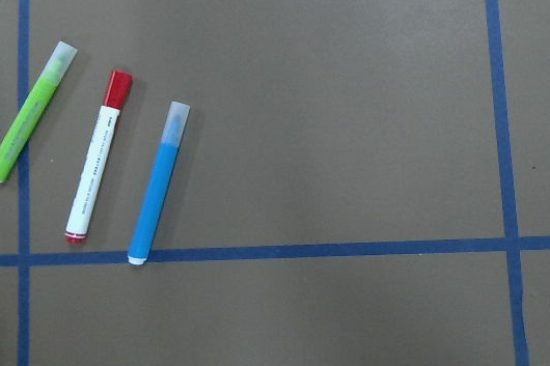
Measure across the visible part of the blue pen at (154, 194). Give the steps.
Physical size ≈ 13.1 cm
Endpoints: (135, 264), (181, 104)
Apparent size = √((181 − 135)² + (264 − 104)²) = 166 px
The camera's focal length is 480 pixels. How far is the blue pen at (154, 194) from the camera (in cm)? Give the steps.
Distance = focal length × physical size / apparent size = 480 × 13.1 / 166 = 37.9 cm
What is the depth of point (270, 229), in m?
0.382
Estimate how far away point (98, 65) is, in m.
0.410
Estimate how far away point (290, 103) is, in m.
0.391
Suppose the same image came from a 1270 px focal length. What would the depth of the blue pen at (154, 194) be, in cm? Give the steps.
Distance = focal length × physical size / apparent size = 1270 × 13.1 / 166 = 100.2 cm
